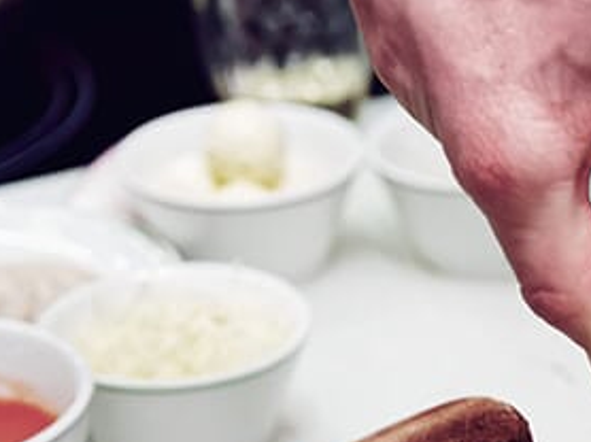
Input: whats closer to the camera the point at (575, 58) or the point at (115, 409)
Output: point at (575, 58)
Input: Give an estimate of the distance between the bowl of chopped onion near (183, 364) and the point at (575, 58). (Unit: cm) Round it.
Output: 28
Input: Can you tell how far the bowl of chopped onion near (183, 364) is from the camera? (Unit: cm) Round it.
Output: 99
